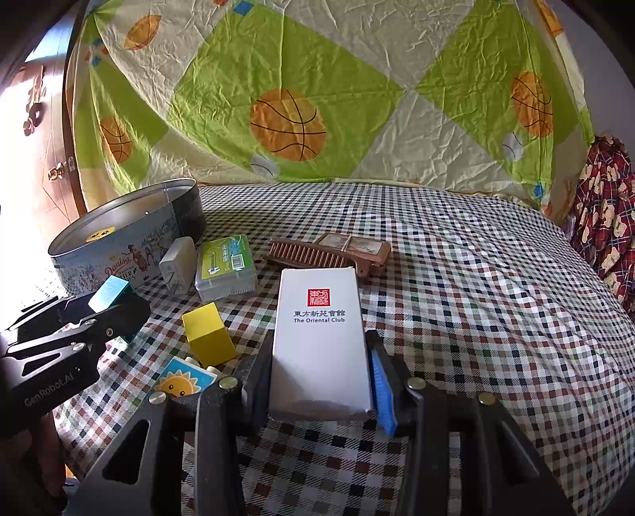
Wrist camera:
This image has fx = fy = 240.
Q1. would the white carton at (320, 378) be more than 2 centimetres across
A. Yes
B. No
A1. A.

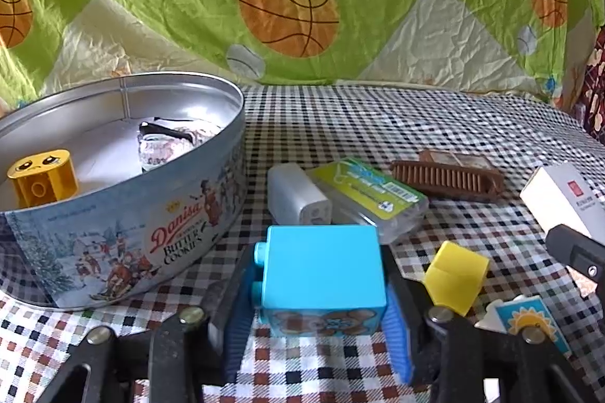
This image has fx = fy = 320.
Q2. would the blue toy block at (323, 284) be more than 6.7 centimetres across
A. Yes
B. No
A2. B.

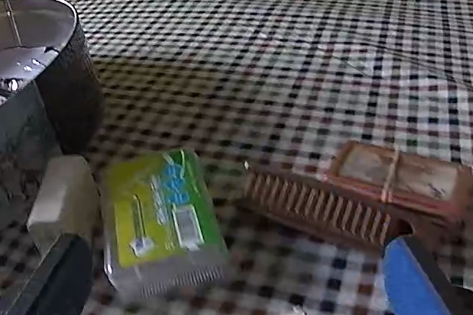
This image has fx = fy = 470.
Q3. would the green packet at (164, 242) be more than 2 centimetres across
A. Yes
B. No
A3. A.

